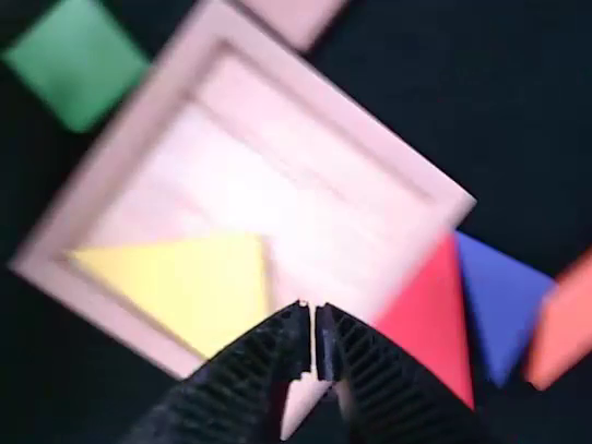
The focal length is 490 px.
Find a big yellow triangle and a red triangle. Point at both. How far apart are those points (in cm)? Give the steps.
Big yellow triangle: at (186, 285), depth ≈ 19.3 cm
Red triangle: at (433, 314), depth ≈ 20.2 cm
Difference in the image plane ≈ 9.8 cm
Depth difference = 20.2 - 19.3 = 0.9 cm
Total distance = √(difference in the image plane² + depth difference²) = √(9.8² + 0.9²) = 9.8 cm
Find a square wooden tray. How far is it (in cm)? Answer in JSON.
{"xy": [437, 194], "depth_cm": 19.7}
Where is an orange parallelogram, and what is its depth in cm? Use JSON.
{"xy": [587, 303], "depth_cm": 20.5}
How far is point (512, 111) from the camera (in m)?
0.195
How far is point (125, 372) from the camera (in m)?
0.196
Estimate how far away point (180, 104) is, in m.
0.185
